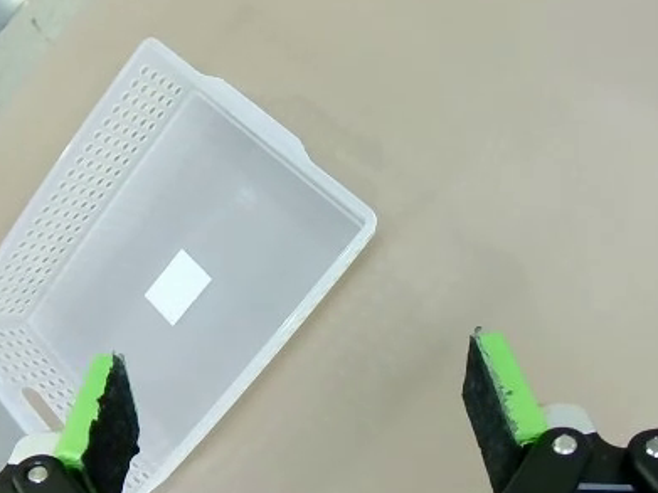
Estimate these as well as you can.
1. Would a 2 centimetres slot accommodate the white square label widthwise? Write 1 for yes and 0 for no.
0
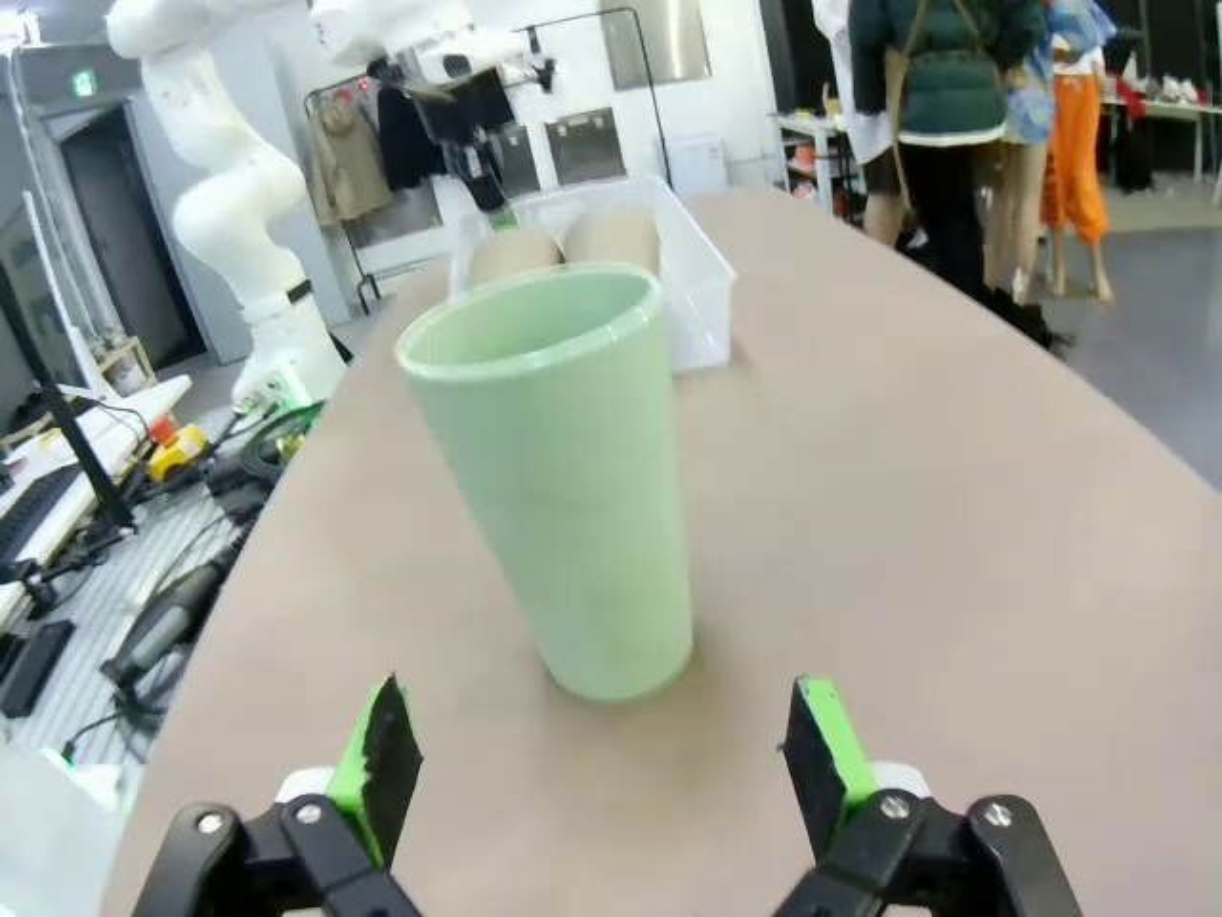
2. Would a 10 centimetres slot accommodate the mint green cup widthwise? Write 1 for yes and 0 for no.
1
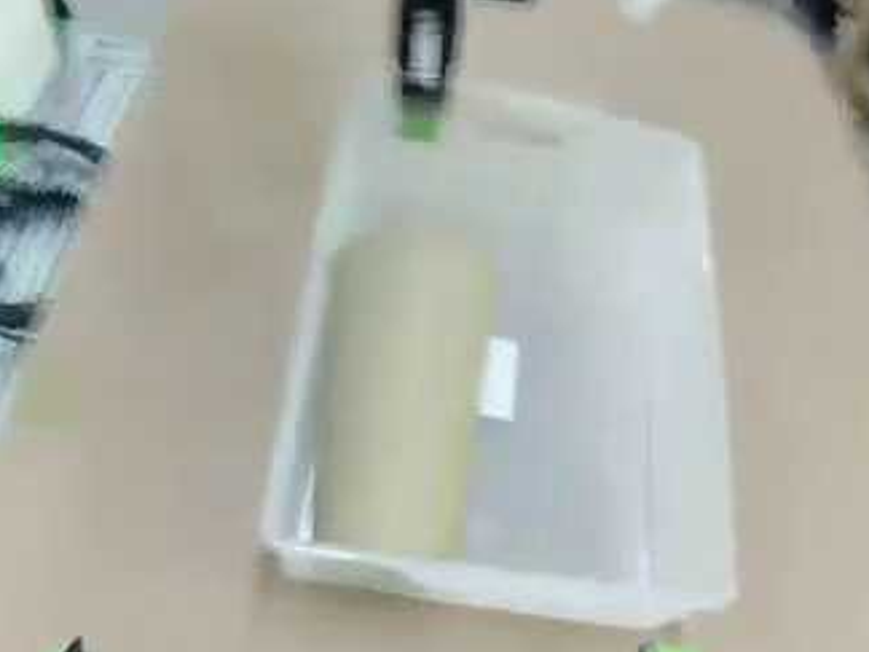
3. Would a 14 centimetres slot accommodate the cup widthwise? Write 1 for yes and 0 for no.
1
